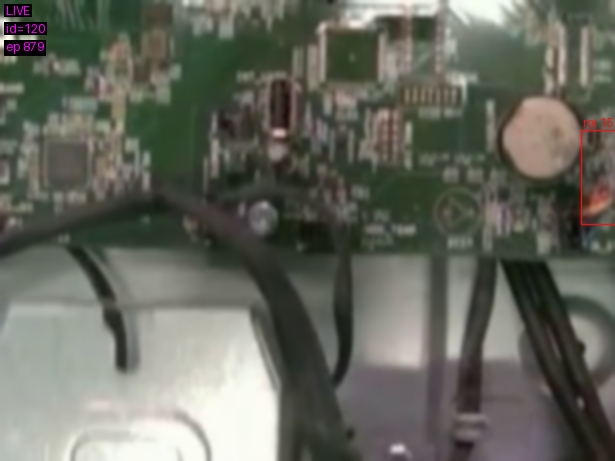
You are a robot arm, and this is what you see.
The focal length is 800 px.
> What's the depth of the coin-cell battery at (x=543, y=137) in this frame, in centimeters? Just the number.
20.2
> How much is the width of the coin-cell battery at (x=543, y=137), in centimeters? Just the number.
2.0
